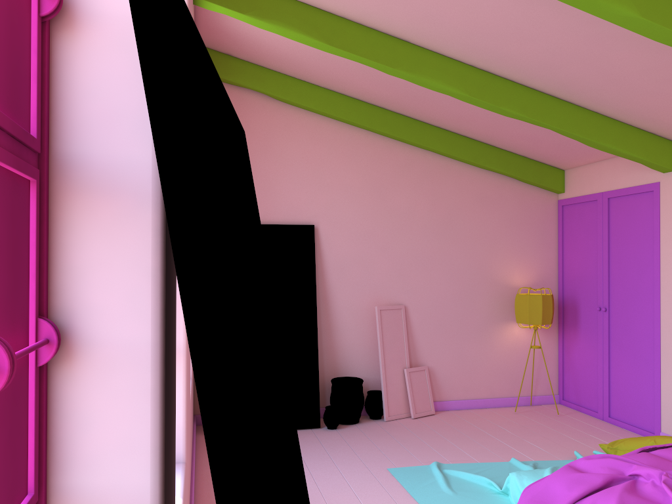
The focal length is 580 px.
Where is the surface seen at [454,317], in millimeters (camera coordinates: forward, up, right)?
(7047, -717, 1434)

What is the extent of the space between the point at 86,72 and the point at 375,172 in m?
5.89

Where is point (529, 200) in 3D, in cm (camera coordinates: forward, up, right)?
(729, 73, 243)

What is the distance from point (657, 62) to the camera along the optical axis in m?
4.27

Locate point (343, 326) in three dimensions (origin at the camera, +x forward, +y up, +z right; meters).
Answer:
(6.73, -0.78, 0.09)

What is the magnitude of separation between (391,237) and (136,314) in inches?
232

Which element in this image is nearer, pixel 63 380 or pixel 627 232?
pixel 63 380

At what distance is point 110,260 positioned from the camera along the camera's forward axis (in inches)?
41.8

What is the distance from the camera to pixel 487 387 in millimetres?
7135

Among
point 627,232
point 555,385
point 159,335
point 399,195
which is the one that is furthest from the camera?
point 555,385

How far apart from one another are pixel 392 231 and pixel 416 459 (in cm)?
269

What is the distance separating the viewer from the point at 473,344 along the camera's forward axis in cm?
710

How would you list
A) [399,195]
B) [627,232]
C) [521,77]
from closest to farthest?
[521,77] → [627,232] → [399,195]

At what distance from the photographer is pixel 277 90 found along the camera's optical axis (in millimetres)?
6450

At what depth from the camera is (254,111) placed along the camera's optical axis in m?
6.52

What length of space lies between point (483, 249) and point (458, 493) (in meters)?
3.42

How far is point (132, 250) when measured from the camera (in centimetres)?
107

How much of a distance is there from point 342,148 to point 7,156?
238 inches

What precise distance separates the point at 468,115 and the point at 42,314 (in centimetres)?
583

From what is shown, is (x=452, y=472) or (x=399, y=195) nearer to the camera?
(x=452, y=472)

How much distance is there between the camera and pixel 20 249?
0.93 m

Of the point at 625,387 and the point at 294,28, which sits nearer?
the point at 294,28

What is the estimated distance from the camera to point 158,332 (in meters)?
1.08
